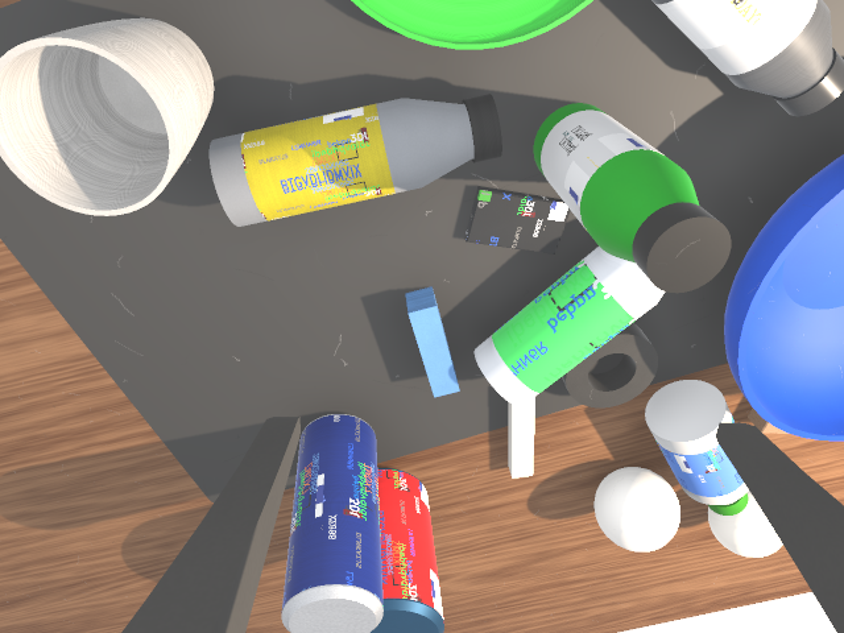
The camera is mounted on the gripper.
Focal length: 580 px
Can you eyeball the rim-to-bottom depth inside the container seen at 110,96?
About 86 mm.

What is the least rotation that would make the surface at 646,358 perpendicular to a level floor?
About 90 deg.

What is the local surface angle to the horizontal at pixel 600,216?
About 72 deg.

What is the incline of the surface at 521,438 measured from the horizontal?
About 0 deg.

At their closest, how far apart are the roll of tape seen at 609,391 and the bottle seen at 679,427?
About 23 mm.

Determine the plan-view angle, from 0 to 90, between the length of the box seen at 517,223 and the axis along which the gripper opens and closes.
About 11 deg.

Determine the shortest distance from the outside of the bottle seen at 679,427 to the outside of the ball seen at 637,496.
About 6 mm.

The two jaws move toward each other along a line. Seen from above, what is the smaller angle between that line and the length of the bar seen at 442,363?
About 76 deg.

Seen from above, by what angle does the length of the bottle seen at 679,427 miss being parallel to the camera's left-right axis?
About 59 deg.

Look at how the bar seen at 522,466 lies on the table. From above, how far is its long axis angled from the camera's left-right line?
About 85 deg.

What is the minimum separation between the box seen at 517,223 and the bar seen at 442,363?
About 37 mm.

